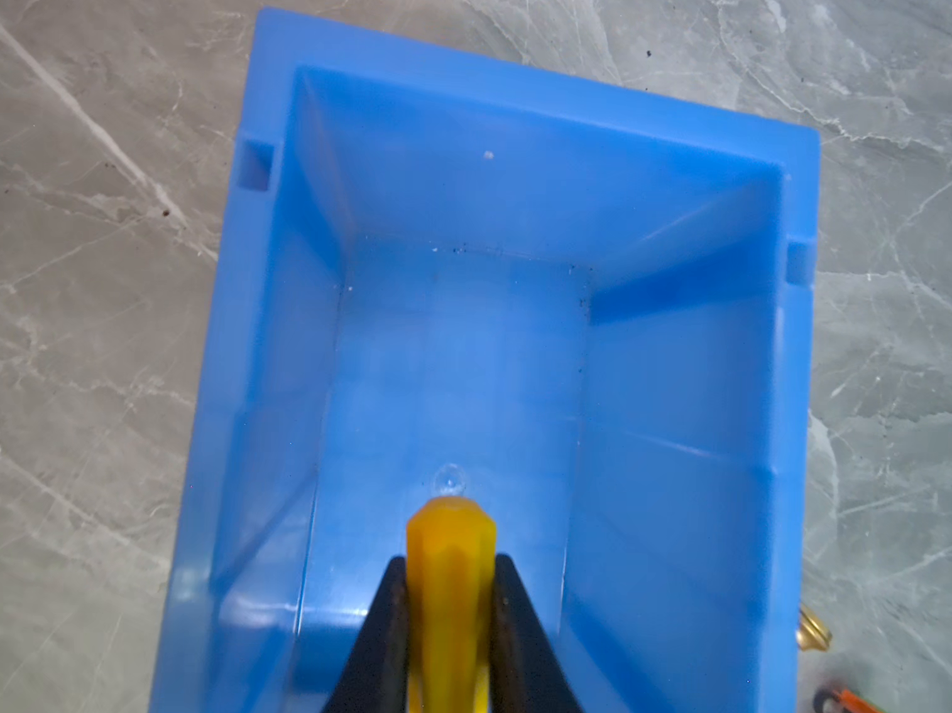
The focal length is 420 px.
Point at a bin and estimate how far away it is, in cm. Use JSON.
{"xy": [513, 303], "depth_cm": 21.4}
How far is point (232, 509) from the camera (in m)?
0.10
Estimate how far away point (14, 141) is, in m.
0.19
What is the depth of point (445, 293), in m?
0.21
